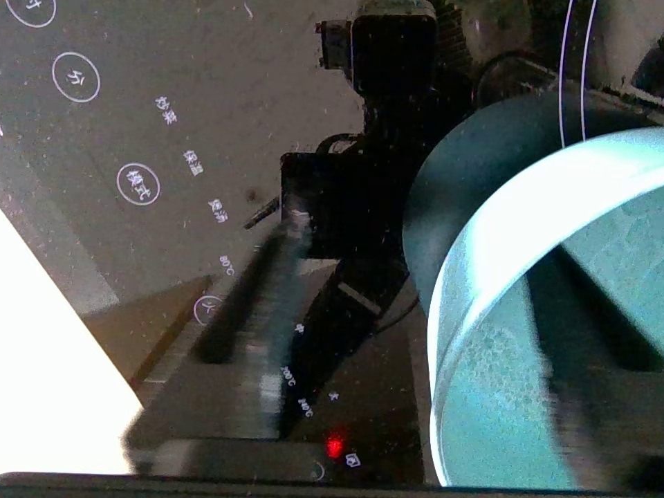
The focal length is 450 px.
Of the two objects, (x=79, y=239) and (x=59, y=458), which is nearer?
(x=79, y=239)

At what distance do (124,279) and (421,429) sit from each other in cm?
12.0

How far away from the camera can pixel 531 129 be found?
12.1 cm

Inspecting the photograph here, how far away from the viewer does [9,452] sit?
190mm

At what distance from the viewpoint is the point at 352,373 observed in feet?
0.528

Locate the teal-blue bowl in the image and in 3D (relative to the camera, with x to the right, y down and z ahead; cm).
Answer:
(644, 277), at (9.9, 0.9, 13.4)

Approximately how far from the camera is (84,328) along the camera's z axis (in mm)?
161

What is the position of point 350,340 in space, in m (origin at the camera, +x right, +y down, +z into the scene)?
(0.006, 0.032, 0.155)

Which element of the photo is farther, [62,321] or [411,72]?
[62,321]

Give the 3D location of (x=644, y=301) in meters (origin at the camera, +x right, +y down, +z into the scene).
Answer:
(0.101, 0.017, 0.137)

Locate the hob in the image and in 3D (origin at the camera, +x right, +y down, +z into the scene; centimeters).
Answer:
(132, 137), at (-5.6, -3.1, 13.1)

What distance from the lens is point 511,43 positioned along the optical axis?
113mm

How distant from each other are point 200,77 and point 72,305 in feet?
0.296

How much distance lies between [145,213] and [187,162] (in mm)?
22

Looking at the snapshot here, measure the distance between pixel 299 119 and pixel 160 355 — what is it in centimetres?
10.0

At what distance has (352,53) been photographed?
0.117 m

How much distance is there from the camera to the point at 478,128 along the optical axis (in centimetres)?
12.2

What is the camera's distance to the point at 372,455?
0.178m
